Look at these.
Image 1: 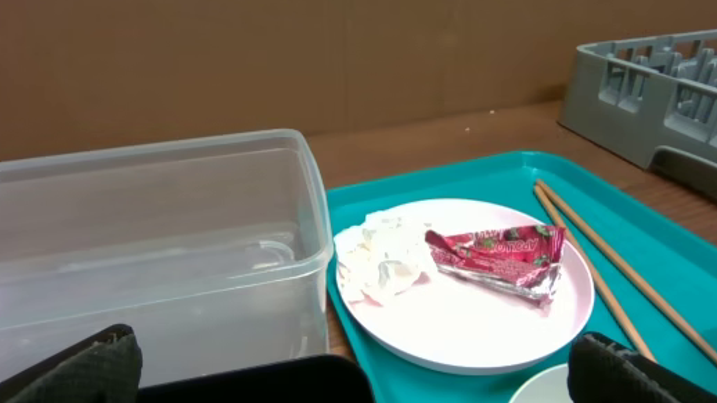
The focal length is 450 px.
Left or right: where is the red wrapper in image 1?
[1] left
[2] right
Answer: 2
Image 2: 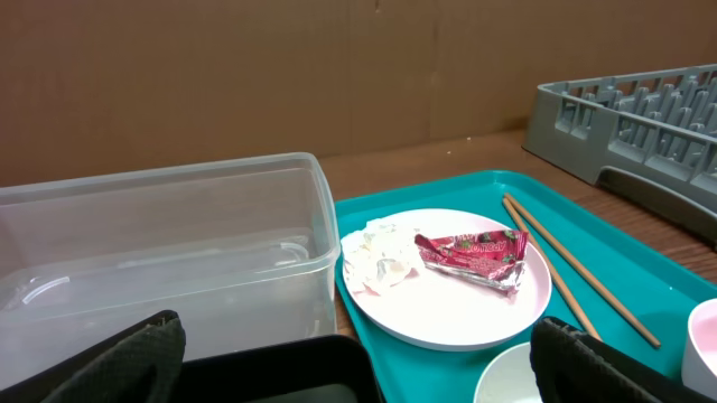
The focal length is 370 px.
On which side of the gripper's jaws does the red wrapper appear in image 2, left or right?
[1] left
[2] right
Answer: 2
